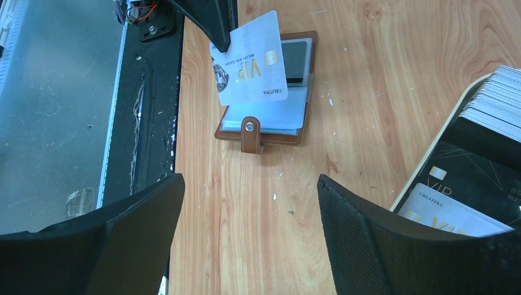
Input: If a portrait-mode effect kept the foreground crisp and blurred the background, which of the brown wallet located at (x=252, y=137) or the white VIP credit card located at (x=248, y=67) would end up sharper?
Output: the white VIP credit card
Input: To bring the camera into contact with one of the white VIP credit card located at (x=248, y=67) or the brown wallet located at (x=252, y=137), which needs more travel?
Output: the brown wallet
